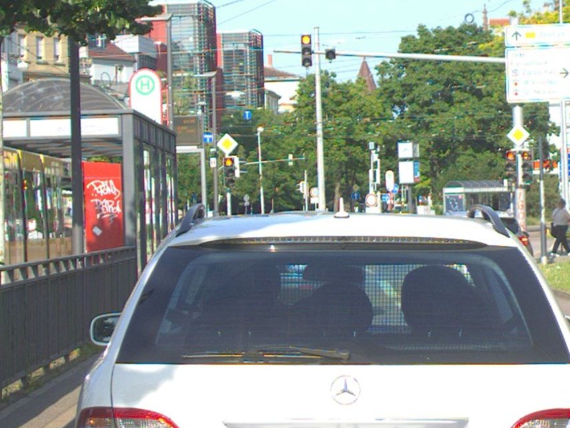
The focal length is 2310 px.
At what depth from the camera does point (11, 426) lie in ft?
48.9

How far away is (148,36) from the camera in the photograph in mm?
20619

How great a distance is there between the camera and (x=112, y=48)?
2087 centimetres

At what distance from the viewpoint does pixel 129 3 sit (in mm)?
19852

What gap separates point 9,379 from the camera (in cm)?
1598

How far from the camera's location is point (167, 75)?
38043 millimetres

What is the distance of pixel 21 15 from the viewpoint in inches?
772

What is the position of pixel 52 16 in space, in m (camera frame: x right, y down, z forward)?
(-1.98, -1.67, 19.71)

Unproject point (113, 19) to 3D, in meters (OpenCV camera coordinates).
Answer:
(-1.48, -1.66, 19.93)

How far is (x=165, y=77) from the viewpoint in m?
38.1

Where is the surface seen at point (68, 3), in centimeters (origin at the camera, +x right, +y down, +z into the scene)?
(-183, -178, 1963)

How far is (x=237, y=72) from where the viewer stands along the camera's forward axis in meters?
53.3
